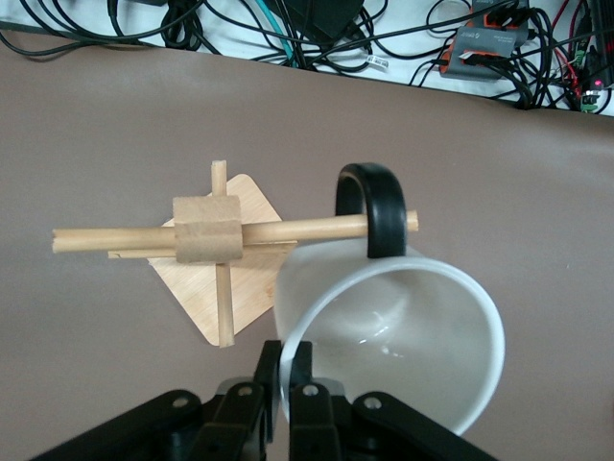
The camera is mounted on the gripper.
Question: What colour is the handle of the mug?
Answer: The mug's handle is black.

Question: how far away is pixel (410, 275) from the camera in this shot
Measure in mm. Tell me briefly.
Answer: I'd say 199 millimetres.

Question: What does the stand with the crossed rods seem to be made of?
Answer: Light-coloured wood

Question: At what distance from the camera does the peg at (308, 228) appear, in mm? Tell me briefly.
Answer: 170 millimetres from the camera.

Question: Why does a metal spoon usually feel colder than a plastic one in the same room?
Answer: Metal conducts heat away from your hand faster than plastic does.

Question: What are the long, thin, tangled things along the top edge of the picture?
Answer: They are mostly black cables.

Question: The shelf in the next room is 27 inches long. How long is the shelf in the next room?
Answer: 27 inches

Question: Along the viewing direction, how far away is pixel (530, 114), in mm? Tell me briefly.
Answer: Roughly 575 millimetres.

